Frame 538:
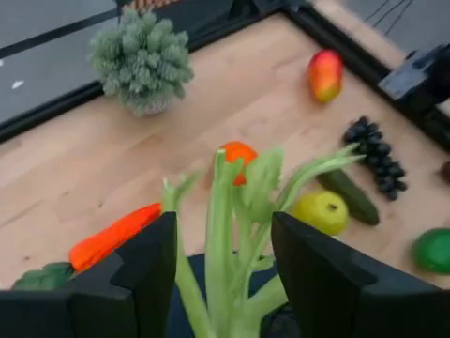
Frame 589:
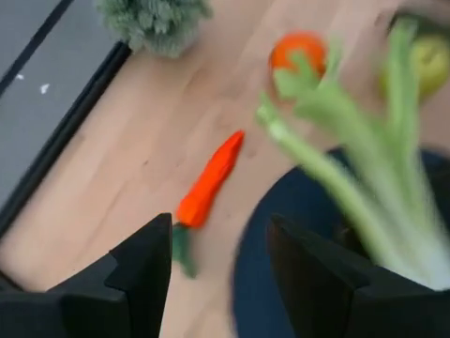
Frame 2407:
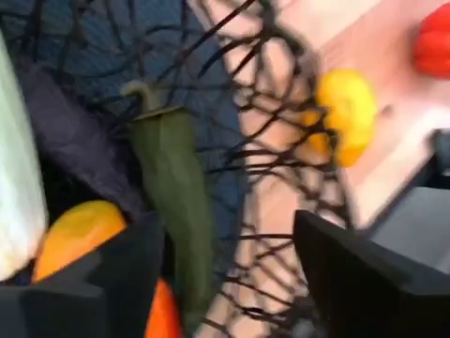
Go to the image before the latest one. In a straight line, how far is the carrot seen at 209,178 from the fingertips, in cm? 28.3 centimeters
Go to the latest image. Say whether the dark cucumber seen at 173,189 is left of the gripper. yes
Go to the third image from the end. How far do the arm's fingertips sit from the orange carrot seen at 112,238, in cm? 30.9 centimeters
